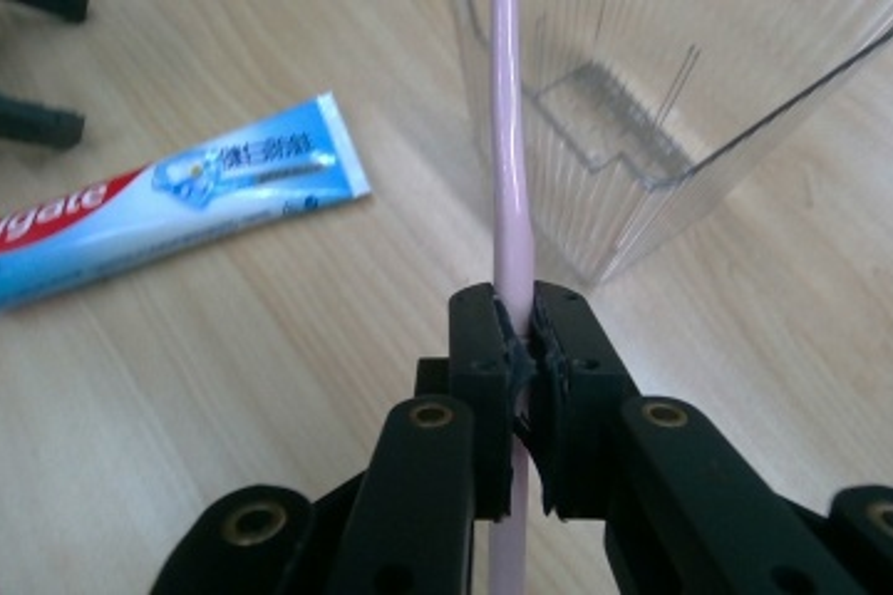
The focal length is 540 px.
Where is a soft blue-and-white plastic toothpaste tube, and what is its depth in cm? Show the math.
Pixel: (279, 169)
Edges: (128, 174), (159, 257)
Apparent span = √((159 - 128)² + (257 - 174)²) = 89 px
Real span ≈ 3.9 cm
Depth = focal length × real span / apparent span = 540 × 3.9 / 89 = 23.7 cm
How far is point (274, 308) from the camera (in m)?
0.25
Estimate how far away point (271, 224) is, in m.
0.26
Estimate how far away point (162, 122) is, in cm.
28.6
